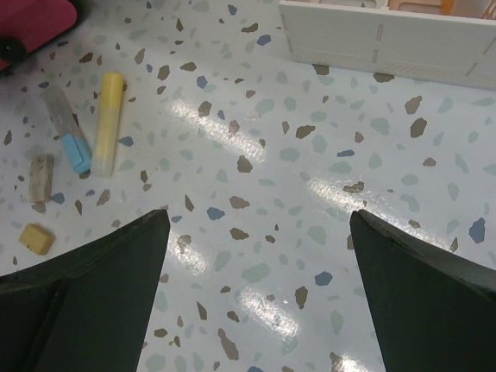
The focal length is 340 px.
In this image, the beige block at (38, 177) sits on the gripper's left.
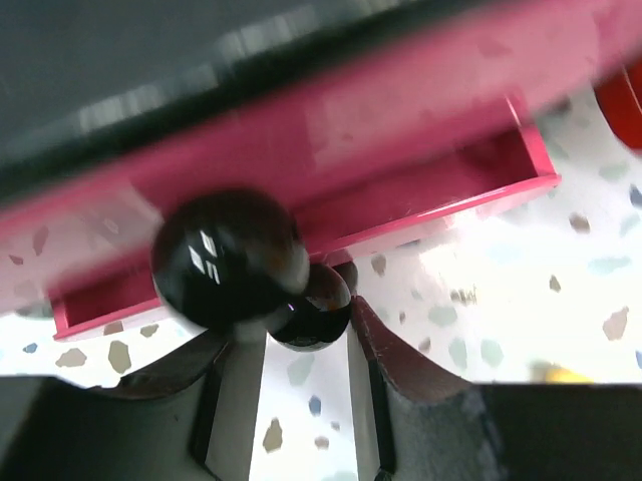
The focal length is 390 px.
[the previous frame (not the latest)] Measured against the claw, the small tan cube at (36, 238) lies left.
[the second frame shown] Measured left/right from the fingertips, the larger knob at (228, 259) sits 1 centimetre left.
